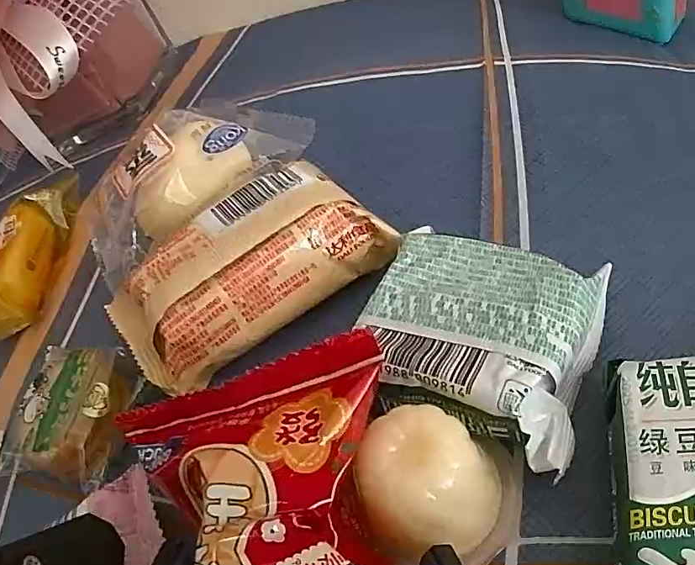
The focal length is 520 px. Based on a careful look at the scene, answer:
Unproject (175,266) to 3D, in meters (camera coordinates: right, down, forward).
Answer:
(-0.057, -0.007, 0.167)

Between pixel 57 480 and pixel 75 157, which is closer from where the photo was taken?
pixel 57 480

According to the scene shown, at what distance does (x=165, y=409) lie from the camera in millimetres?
114

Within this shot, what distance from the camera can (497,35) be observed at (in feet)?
0.90

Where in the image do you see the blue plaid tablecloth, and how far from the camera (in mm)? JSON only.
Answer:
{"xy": [671, 178], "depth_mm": 175}

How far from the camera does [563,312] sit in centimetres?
12.6

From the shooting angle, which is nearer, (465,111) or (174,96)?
(465,111)

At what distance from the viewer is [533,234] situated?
0.18m

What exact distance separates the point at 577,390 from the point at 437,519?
5.6 cm

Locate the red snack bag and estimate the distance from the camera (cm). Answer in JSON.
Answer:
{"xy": [285, 514], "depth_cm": 9.7}

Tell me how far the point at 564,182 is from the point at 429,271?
81mm

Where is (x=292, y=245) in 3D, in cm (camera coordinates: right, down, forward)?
(-1.7, -1.2, 16.5)

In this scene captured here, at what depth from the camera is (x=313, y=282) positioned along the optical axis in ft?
0.56

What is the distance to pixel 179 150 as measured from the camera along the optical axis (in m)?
0.20

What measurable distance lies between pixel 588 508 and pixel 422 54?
0.25 m

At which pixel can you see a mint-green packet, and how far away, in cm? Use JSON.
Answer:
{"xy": [487, 321], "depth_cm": 13.0}

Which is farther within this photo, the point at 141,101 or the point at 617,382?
the point at 141,101

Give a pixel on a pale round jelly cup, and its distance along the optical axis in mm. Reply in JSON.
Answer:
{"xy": [428, 477], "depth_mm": 103}

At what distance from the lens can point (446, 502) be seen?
0.10 meters

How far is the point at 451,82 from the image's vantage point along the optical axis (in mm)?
247

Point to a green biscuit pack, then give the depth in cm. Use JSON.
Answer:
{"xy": [692, 498], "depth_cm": 8.9}

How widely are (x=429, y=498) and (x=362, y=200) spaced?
13.6cm
